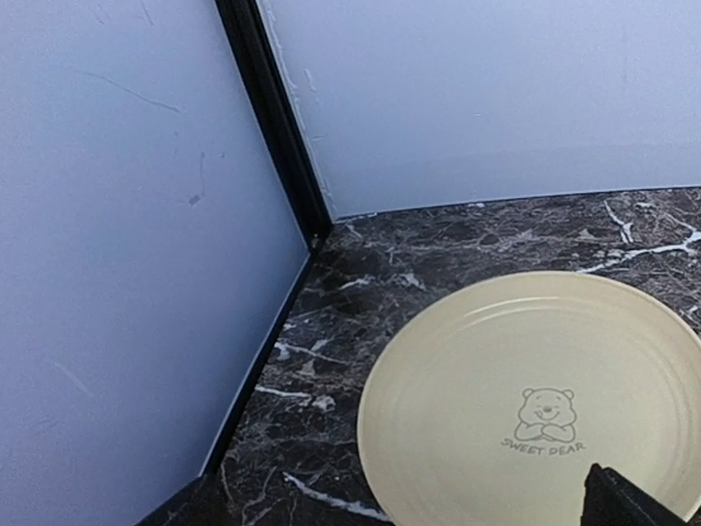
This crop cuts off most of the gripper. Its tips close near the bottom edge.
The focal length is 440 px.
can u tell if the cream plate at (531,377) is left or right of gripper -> Right, as far as I can tell.
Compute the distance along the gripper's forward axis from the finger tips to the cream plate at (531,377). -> 5.4 in in the pointing direction.
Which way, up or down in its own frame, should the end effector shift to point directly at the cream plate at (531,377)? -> Move the gripper down.
